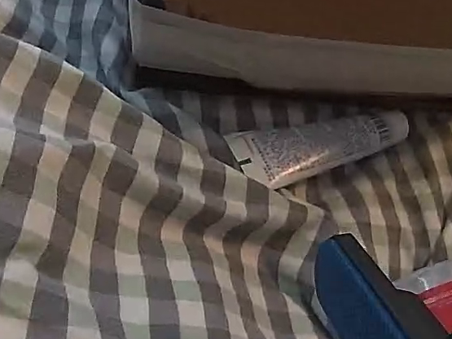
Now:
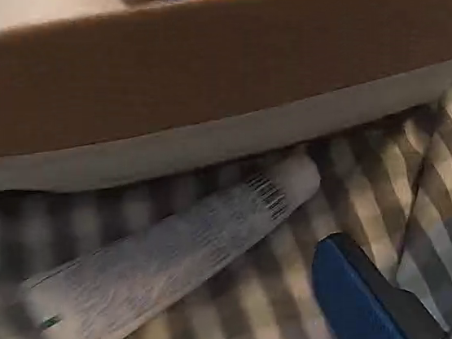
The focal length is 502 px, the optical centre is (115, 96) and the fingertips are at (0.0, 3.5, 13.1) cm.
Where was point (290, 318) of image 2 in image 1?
[388, 206]
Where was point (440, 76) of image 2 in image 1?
out of view
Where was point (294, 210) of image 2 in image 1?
[392, 143]
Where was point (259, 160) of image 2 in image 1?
[372, 107]
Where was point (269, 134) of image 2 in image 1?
[391, 77]
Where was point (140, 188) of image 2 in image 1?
[298, 101]
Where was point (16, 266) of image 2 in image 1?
[216, 128]
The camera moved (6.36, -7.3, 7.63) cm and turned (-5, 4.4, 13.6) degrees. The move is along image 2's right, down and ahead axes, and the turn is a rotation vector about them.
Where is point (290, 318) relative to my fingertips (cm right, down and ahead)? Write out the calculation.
Same point in image 1: (388, 206)
Lens distortion: too large to triangulate
Depth by eye ≈ 15.3 cm
Right of the camera ≈ 6.0 cm
Down from the camera ≈ 7.6 cm
From the fingertips = (right, down, depth) − fingertips = (6.0, 7.6, 15.3) − (0.0, 3.5, 13.1) = (6.0, 4.1, 2.2) cm
If I closed now, would that point be between the fingertips? no
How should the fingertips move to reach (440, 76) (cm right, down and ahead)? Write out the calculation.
Same point in image 1: out of view, so can't triangulate
Depth by eye ≈ 14.9 cm
Right of the camera ≈ 11.4 cm
Down from the camera ≈ -0.7 cm
From the fingertips = (right, down, depth) − fingertips = (11.4, -0.7, 14.9) − (0.0, 3.5, 13.1) = (11.4, -4.2, 1.8) cm
If I closed now, would that point be between the fingertips? no
